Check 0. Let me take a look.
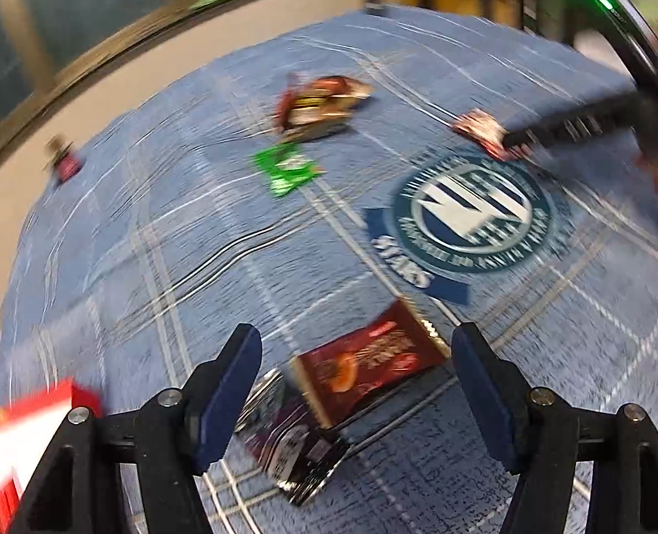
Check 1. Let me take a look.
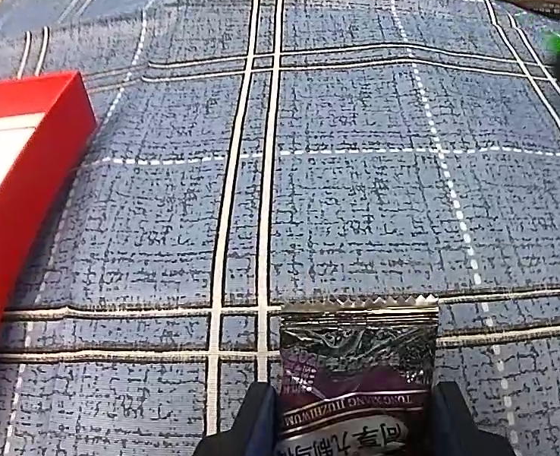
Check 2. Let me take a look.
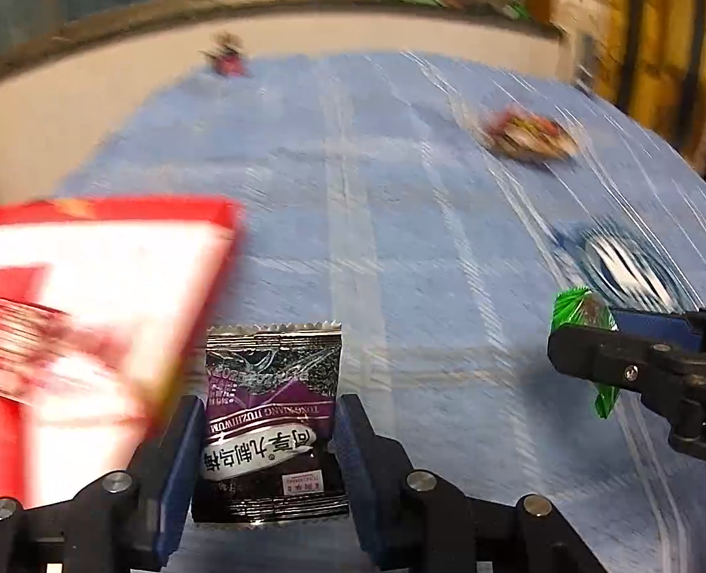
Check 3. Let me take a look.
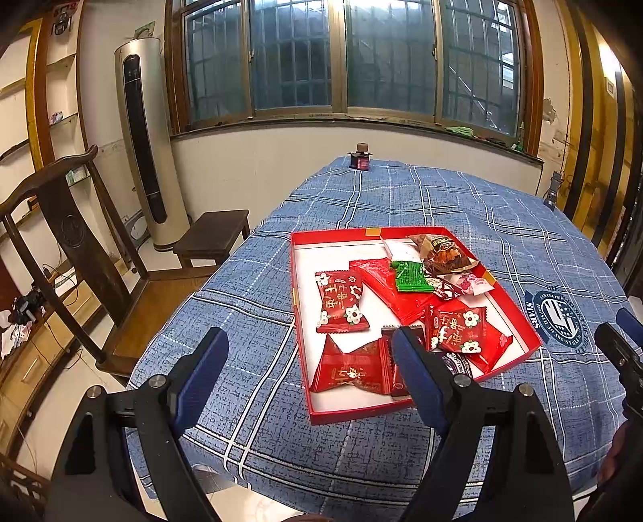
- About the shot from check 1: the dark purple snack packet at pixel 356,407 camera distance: 0.104 metres.
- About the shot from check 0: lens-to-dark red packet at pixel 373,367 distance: 0.176 metres.
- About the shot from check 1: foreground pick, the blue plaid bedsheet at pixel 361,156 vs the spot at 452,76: The blue plaid bedsheet at pixel 361,156.
